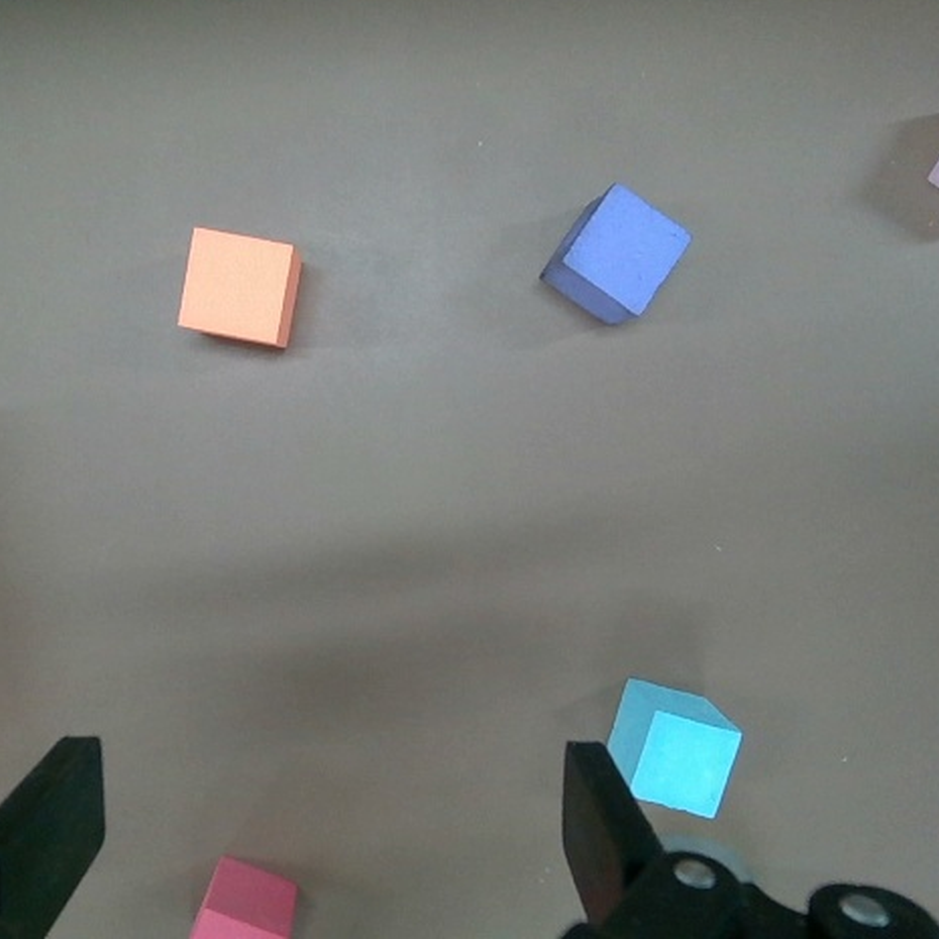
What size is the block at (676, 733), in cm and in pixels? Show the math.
Real span: about 7.6 cm
Endpoints: (657, 802), (688, 693)
Span in the image = sqrt((688 - 657)^2 + (802 - 693)^2) = 113 px
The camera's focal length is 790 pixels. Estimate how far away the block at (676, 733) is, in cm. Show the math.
Distance = focal length * real span / span in the image = 790 * 7.6 / 113 = 53.1 cm
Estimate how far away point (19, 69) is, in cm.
50.6
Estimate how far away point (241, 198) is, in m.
0.517
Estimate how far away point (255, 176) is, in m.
0.516
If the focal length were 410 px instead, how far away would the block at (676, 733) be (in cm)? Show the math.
Distance = focal length * real span / span in the image = 410 * 7.6 / 113 = 27.6 cm
